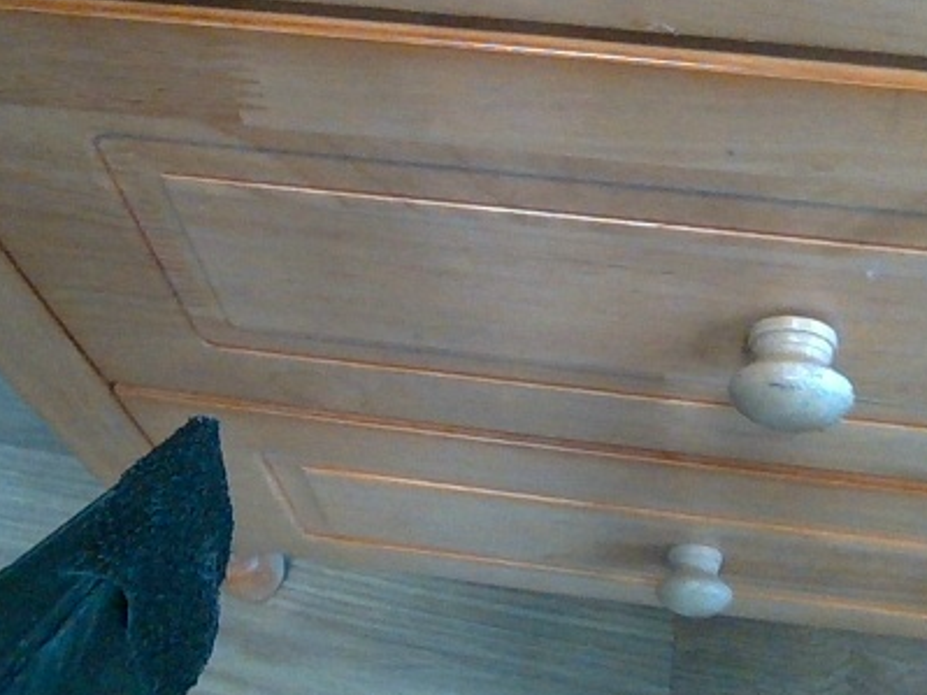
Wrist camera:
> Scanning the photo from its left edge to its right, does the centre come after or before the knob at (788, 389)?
before
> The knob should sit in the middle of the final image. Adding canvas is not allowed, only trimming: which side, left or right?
left
